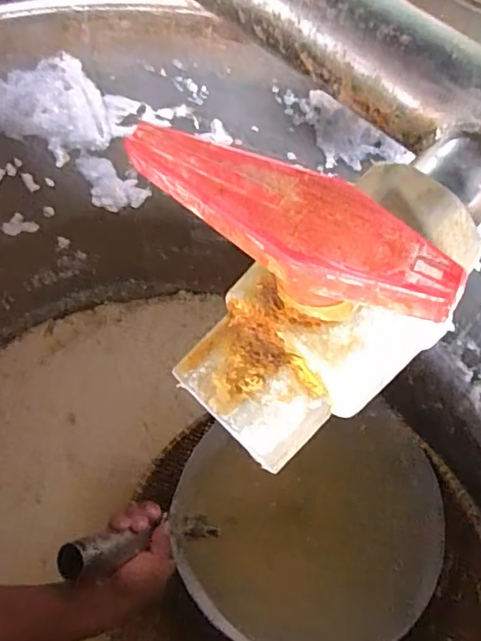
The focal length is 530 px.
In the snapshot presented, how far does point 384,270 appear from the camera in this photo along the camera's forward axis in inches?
7.07

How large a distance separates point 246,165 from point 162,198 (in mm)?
444

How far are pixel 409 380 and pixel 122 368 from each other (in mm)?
392

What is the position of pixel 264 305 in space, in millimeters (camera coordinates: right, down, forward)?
(11, -6, 242)

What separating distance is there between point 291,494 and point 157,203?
38.6cm

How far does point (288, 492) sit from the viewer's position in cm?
64.0

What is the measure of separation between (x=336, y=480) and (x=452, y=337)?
216 millimetres

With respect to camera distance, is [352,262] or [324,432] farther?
[324,432]

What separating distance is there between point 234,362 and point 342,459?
433 millimetres

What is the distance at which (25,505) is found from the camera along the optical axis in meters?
0.69

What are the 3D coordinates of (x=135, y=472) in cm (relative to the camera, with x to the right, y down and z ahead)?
(-14.0, 20.3, 70.3)

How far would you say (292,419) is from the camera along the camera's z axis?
0.24 metres

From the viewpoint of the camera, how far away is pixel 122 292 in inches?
31.91

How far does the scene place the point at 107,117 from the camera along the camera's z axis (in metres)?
0.52

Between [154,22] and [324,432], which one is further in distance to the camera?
[324,432]

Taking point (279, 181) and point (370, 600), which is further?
point (370, 600)

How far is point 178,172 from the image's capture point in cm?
21.0

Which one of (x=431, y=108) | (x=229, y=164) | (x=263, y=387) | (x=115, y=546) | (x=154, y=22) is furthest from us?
(x=115, y=546)

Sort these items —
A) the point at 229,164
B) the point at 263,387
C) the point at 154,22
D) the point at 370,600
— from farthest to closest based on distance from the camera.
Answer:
1. the point at 370,600
2. the point at 154,22
3. the point at 263,387
4. the point at 229,164

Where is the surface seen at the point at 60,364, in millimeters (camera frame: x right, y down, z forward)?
(-262, 64, 769)

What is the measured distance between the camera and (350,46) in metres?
0.31

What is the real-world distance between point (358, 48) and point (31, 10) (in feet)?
0.90

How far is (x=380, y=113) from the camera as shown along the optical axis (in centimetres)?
31.3
